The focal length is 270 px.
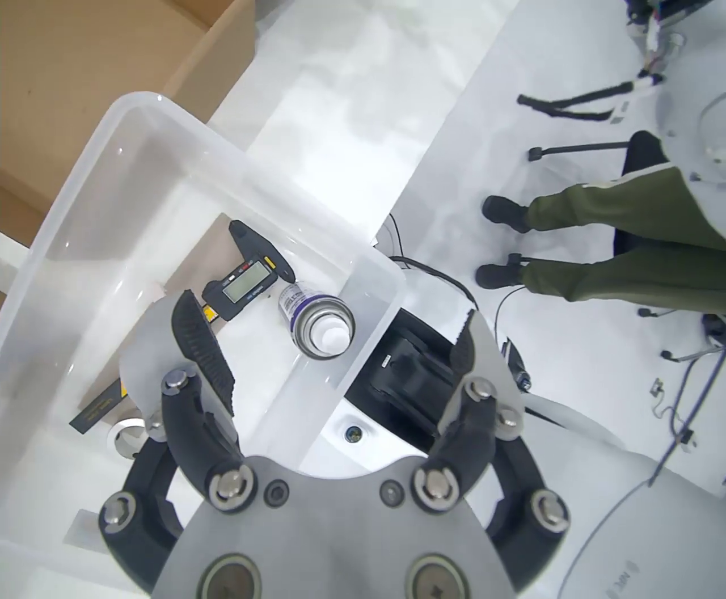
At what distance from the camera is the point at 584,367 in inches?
57.09

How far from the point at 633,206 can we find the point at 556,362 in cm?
96.3

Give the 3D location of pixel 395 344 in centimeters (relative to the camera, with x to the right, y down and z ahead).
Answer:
(16.5, 13.2, 87.0)

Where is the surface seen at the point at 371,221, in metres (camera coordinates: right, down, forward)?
(0.028, -0.082, 0.274)

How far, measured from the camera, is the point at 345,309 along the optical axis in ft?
0.58

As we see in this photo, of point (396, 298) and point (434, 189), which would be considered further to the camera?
point (434, 189)

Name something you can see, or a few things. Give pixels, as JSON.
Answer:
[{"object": "clear bin", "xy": [141, 108]}]

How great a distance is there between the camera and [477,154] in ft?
3.63

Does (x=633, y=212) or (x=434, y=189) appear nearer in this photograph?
(x=633, y=212)

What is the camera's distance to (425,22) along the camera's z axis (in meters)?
0.26

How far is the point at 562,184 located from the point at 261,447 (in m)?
1.66

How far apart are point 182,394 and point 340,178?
0.773ft

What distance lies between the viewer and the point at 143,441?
24.6 centimetres

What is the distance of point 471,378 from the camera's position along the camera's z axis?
93 mm

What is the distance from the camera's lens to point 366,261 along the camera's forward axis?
194 mm

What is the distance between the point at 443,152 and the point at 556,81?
734 millimetres

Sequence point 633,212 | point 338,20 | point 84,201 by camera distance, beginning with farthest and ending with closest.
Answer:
point 633,212
point 338,20
point 84,201

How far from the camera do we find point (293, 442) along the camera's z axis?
0.20 m
